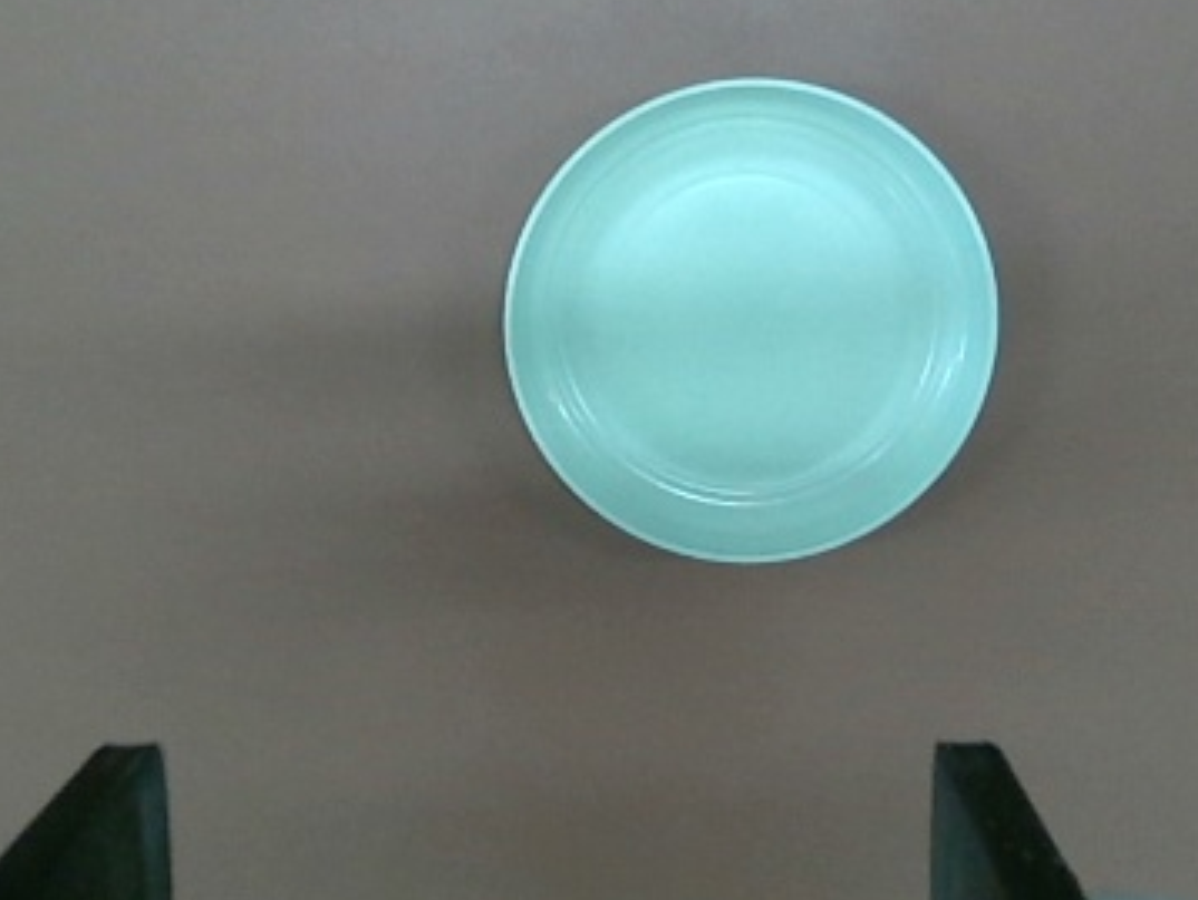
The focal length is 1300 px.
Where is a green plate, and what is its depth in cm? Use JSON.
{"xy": [747, 282], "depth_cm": 54.0}
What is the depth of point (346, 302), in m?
0.546
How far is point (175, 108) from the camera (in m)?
0.534
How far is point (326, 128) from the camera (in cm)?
53.5
